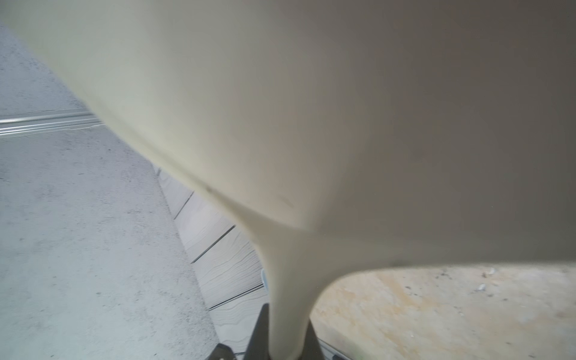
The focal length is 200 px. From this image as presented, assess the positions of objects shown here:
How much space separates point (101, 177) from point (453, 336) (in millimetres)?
752

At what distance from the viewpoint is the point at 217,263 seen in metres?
0.618

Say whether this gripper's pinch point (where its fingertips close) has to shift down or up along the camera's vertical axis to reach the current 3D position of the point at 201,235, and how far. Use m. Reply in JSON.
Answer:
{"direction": "down", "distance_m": 0.075}

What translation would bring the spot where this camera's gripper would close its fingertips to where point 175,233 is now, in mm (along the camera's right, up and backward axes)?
(-318, -63, -490)

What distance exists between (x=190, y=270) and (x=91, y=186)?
0.321 meters

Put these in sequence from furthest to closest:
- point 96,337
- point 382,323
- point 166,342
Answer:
point 166,342
point 96,337
point 382,323

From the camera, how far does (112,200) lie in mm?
523

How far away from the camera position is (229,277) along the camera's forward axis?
623 mm

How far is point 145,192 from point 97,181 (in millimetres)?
104

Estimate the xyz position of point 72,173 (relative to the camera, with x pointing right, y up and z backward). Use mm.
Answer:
(-518, 41, -493)

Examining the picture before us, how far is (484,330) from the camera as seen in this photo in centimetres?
20.7

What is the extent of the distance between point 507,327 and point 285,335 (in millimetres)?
250

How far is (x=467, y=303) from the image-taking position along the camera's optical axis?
0.212 meters

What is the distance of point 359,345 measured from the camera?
0.397 meters

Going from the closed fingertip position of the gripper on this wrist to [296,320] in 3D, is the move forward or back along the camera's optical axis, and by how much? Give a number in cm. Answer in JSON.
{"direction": "back", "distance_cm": 1.8}

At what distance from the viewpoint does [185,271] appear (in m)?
0.587

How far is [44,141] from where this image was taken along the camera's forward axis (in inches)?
18.80

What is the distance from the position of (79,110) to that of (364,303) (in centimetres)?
75.1

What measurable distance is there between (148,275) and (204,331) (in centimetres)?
22.2

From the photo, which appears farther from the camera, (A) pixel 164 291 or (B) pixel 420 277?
(A) pixel 164 291

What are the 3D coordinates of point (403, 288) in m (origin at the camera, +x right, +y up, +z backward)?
(0.162, -0.122, -0.273)

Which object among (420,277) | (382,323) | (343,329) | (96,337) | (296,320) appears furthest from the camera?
(96,337)

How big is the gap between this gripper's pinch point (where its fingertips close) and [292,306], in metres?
0.017

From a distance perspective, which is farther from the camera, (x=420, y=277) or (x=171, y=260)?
(x=171, y=260)

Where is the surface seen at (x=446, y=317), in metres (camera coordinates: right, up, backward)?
(0.190, -0.137, -0.236)

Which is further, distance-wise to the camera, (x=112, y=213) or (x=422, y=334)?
(x=112, y=213)

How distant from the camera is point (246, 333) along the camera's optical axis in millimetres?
626
